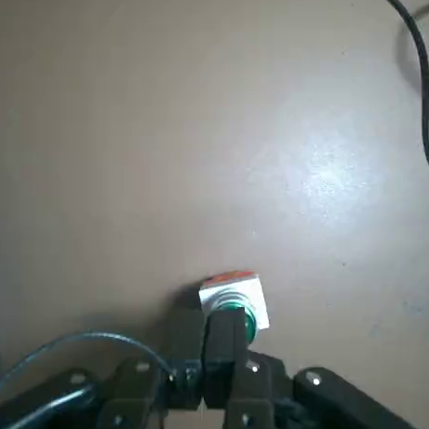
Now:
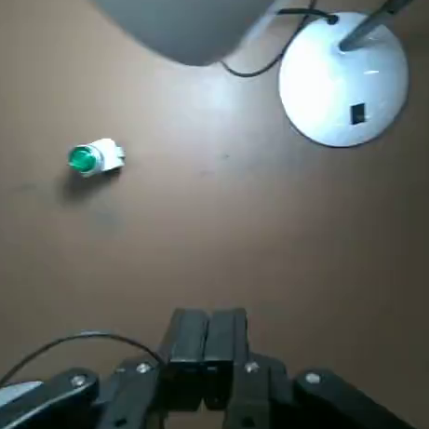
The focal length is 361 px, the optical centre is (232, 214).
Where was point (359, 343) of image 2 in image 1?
out of view
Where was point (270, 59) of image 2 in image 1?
out of view
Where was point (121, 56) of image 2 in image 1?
[280, 138]
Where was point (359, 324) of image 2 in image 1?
out of view
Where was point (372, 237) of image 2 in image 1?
out of view
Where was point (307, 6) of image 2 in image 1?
out of view
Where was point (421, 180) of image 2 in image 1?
out of view
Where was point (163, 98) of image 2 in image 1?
[334, 208]
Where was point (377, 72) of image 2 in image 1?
out of view
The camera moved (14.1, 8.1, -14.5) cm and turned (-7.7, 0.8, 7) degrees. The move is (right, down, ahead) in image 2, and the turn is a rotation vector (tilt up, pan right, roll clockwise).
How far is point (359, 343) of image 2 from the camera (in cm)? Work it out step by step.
Match in image 1: out of view, so can't triangulate
Depth by eye ~ 45.5 cm
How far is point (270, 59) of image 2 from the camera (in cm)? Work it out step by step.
Match in image 1: out of view, so can't triangulate
Depth by eye ~ 38.9 cm
